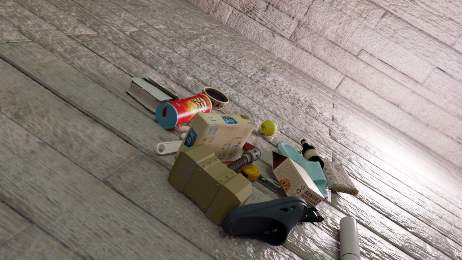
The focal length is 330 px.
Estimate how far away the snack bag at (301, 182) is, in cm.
106.0
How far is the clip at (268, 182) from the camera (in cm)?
102.7
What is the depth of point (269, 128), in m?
1.32
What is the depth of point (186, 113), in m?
1.05
